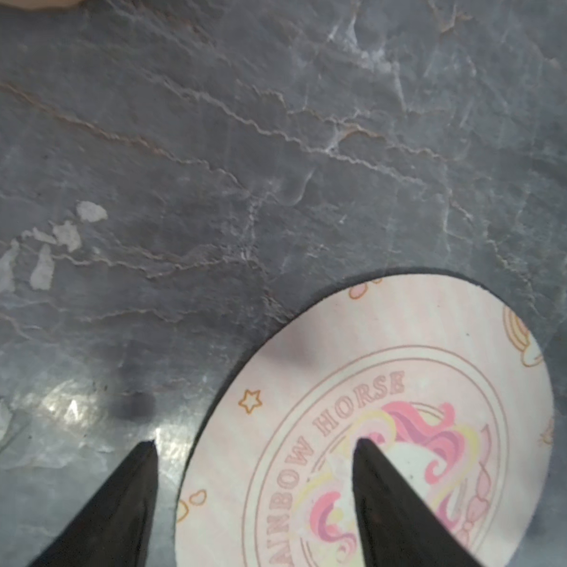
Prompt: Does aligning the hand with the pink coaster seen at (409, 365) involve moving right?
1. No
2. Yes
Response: 2.

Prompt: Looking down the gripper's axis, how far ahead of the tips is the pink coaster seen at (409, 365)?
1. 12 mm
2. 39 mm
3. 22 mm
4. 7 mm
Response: 2.

